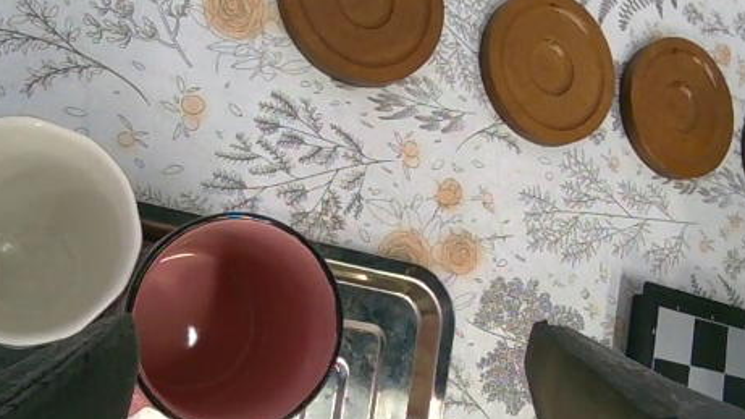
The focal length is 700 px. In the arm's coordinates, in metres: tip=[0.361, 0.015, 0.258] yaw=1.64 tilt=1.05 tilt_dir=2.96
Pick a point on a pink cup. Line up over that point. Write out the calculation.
Pink cup: at (236, 311)
Where the gripper would land: (158, 341)
Error right in the picture ~ 0.041 m
Error up in the picture ~ 0.017 m
Picture right, in the arm's axes = (cos(yaw), sin(yaw)) = (cos(1.64), sin(1.64)) = (-0.069, 0.998)
Picture up, in the arm's axes = (-sin(yaw), cos(yaw)) = (-0.998, -0.069)
Move = error right * picture right + error up * picture up = 0.041 * (-0.069, 0.998) + 0.017 * (-0.998, -0.069) = (-0.020, 0.040) m
Goal = tip + move = (0.361, 0.015) + (-0.020, 0.040) = (0.341, 0.055) m
Distance to move = sqrt((-0.020)**2 + 0.040**2) = 0.045 m
Lined up before the move (within 0.02 m)? 0.045 >= 0.02, so no
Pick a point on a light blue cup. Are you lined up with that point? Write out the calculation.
Light blue cup: at (18, 237)
Where the gripper would land: (158, 341)
Error right in the picture ~ -0.071 m
Error up in the picture ~ 0.051 m
Picture right, in the arm's axes = (cos(yaw), sin(yaw)) = (cos(1.64), sin(1.64)) = (-0.069, 0.998)
Picture up, in the arm's axes = (-sin(yaw), cos(yaw)) = (-0.998, -0.069)
Move = error right * picture right + error up * picture up = -0.071 * (-0.069, 0.998) + 0.051 * (-0.998, -0.069) = (-0.046, -0.074) m
Goal = tip + move = (0.361, 0.015) + (-0.046, -0.074) = (0.315, -0.059) m
Distance to move = sqrt((-0.046)**2 + (-0.074)**2) = 0.087 m
Lined up (within 0.02 m)? 0.087 >= 0.02, so no
